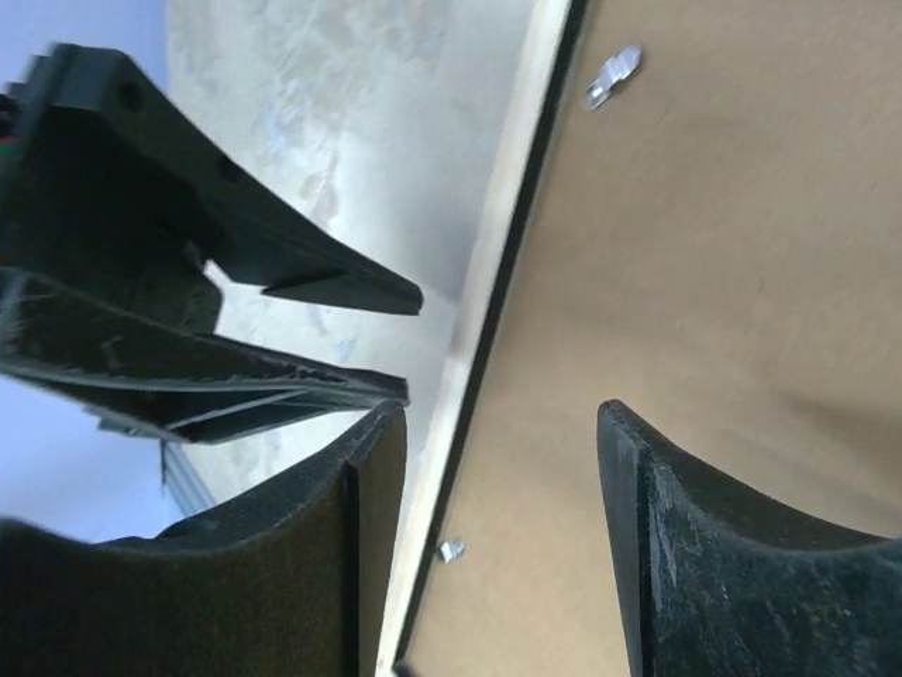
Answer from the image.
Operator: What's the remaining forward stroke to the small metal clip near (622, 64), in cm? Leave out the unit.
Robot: 9.4
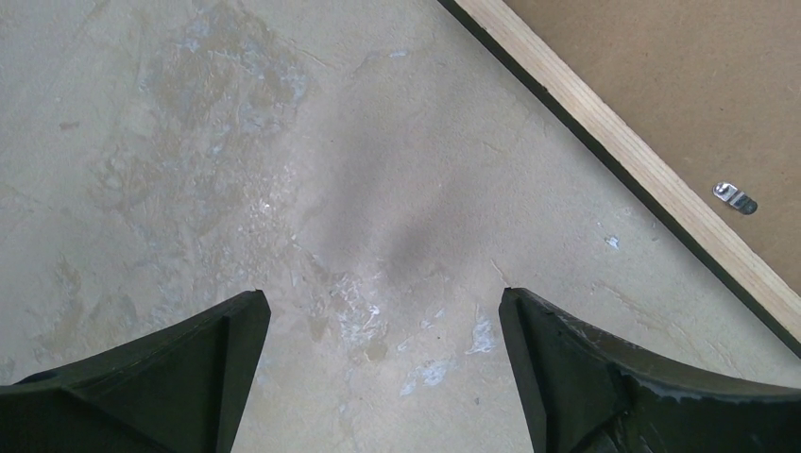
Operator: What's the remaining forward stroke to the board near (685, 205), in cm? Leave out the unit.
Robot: 5.6
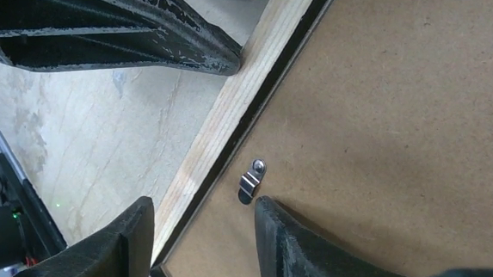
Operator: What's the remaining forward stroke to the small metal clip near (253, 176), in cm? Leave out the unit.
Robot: 1.2
